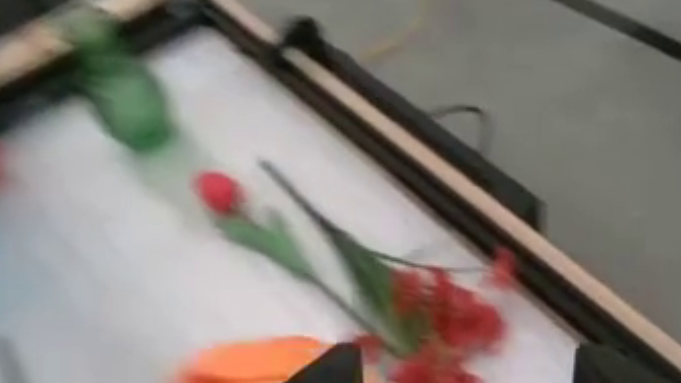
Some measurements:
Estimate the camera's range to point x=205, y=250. It's about 598 millimetres away.
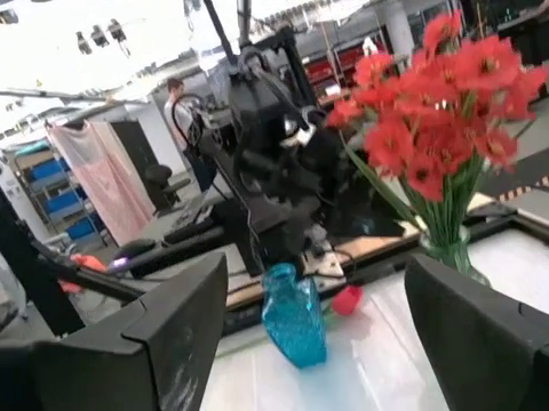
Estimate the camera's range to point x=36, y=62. It's about 4428 millimetres away.
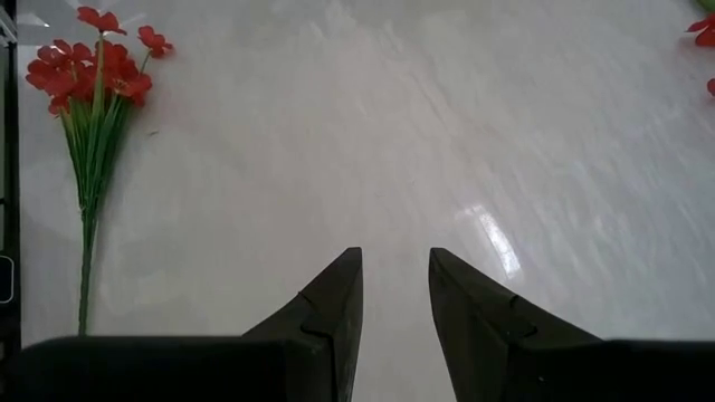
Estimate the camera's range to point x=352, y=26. It's about 340 millimetres away.
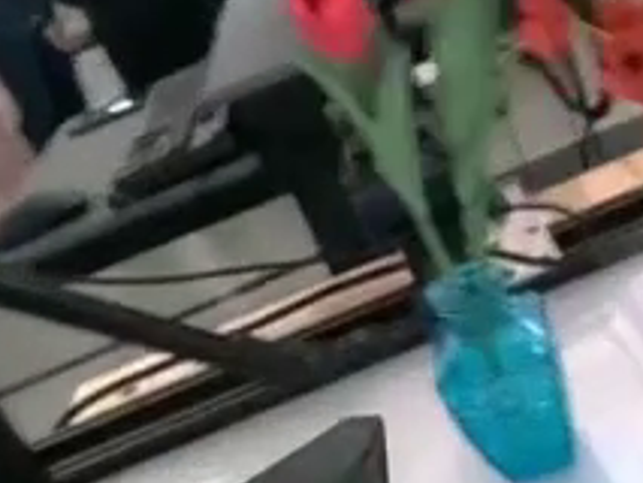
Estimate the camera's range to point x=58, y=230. It's about 1176 millimetres away.
